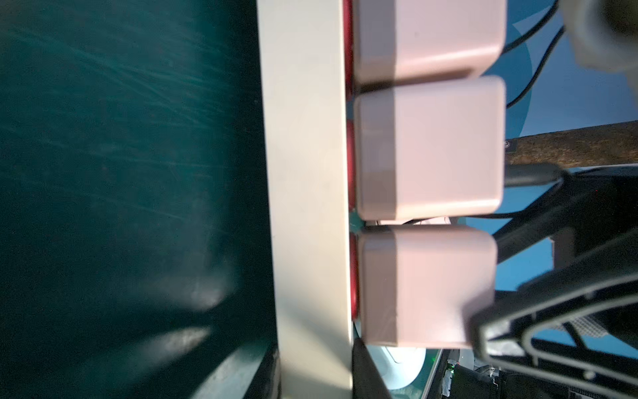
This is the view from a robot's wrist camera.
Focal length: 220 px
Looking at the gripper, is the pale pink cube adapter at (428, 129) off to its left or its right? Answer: Right
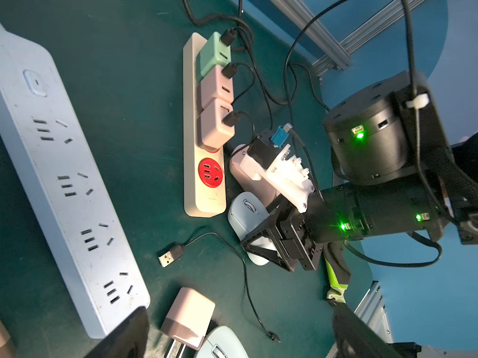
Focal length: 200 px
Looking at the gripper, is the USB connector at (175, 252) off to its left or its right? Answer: Left
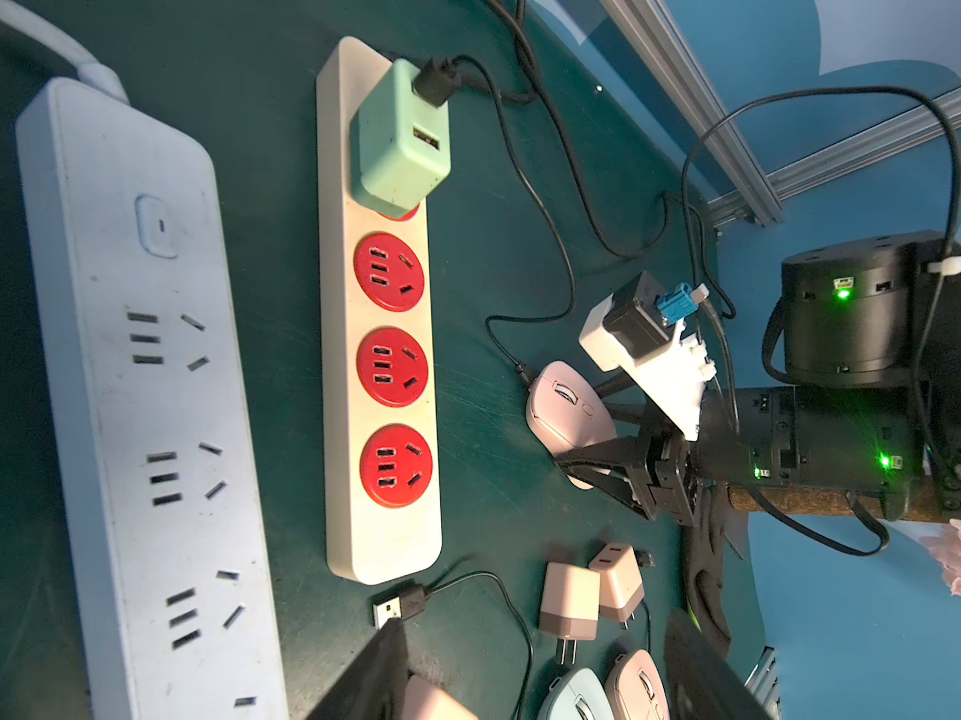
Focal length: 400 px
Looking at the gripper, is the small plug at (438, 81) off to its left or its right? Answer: Left
